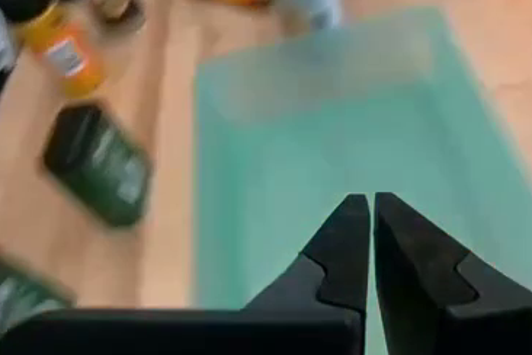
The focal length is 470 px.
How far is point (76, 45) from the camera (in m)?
0.437
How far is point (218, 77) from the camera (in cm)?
36.1
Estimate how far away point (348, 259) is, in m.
0.072
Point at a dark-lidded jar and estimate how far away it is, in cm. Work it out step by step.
Location: (96, 162)
Edge pixels: (55, 119), (144, 209)
Apparent span = sqrt((144 - 55)^2 + (209 - 119)^2) = 127 px
Actual span ≈ 9.0 cm
Distance from the camera = focal length * actual span / apparent span = 470 * 9.0 / 127 = 33.3 cm
